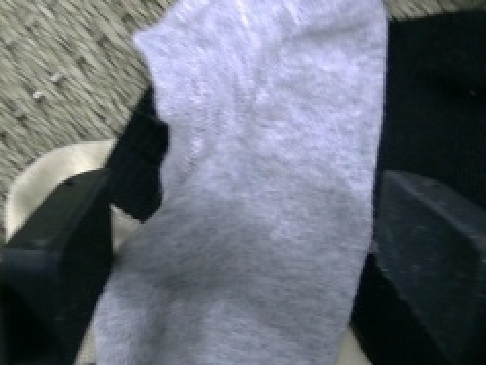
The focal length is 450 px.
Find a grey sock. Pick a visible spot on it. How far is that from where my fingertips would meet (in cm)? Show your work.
Where the fingertips would meet: pixel (241, 198), depth ≈ 11.2 cm
Grey sock: pixel (226, 304), depth ≈ 11.8 cm
Ahead = object depth - fingertip depth = 11.8 - 11.2 = 0.6 cm
Right of the fingertips ≈ -0.3 cm
Down from the fingertips ≈ 2.8 cm
Straight-line distance = sqrt(ahead^2 + right^2 + down^2) = sqrt(0.6^2 + (-0.3)^2 + 2.8^2) = 2.9 cm
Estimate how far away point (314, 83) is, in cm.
11.2
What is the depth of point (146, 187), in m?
0.13
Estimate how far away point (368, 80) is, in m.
0.12
